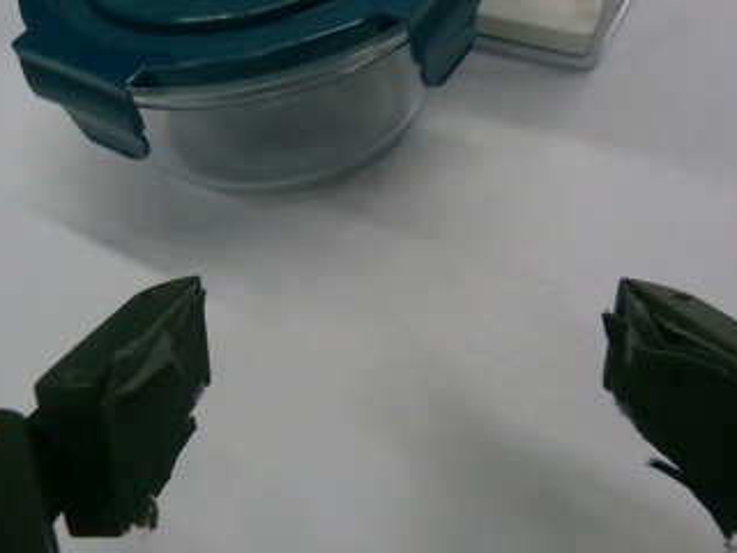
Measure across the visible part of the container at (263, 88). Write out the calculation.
Physical span ≈ 13.5 cm
Edges: (44, 96), (422, 96)
Apparent span = 422 - 44 = 378 px
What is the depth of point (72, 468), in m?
0.07
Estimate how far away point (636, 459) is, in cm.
12.8
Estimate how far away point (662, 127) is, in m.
0.19
